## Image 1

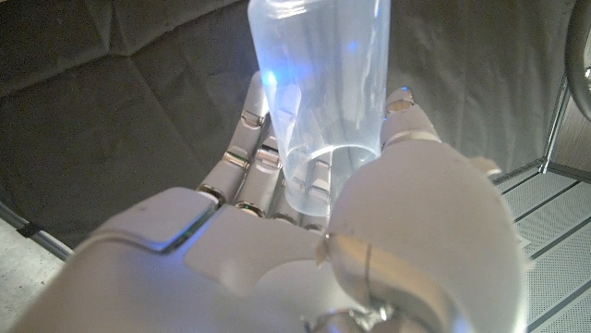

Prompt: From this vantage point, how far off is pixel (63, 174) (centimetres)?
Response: Approximately 43.0 cm.

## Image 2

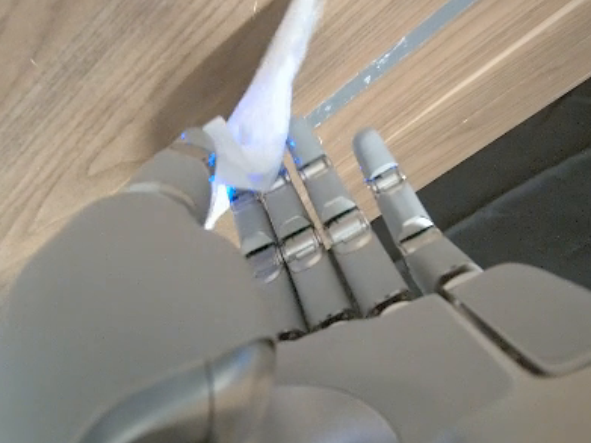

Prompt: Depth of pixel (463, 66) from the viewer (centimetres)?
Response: About 31.7 cm from the camera.

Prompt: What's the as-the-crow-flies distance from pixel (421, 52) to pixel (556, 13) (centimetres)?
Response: Somewhere around 14.3 cm.

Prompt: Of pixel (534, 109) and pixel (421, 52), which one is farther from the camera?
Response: Pixel (534, 109) sits farther back.

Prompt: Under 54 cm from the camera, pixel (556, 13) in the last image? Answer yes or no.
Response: Yes

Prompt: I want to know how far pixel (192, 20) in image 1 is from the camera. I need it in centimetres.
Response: Around 38.9 cm.

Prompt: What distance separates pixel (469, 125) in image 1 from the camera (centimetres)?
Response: 66.3 cm or so.

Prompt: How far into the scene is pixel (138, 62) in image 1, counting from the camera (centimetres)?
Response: Roughly 39.2 cm.

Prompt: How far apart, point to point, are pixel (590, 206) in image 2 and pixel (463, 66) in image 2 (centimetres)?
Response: About 23.1 cm apart.

